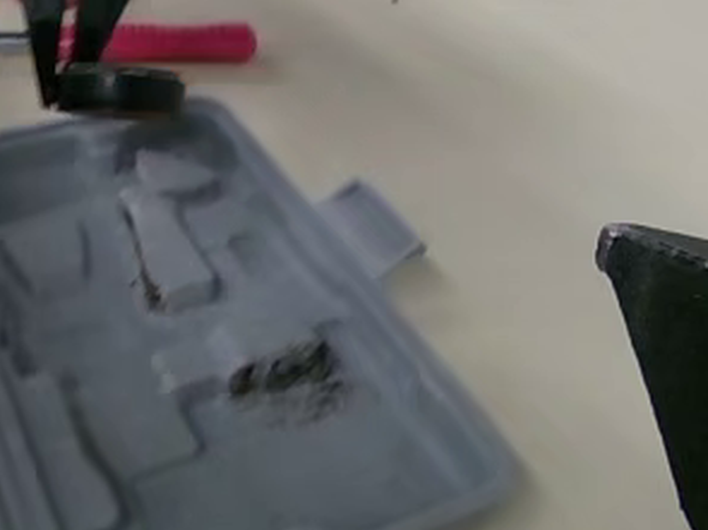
What depth would a depth sensor at the camera report for the spot at pixel (265, 61)? (in inches)
=> Looks like 16.5 inches.
Compare the depth of the spot at pixel (253, 265) and the spot at pixel (250, 466); which is closer to the camera?
=> The spot at pixel (250, 466) is the nearer one.
Figure out the depth difference between the spot at pixel (3, 133) and the closer spot at pixel (171, 430)
(in inches)
=> Around 2.7 inches deeper.
Which is farther away in this picture, the spot at pixel (318, 365) or the spot at pixel (318, 109)?
=> The spot at pixel (318, 109), it's more distant.
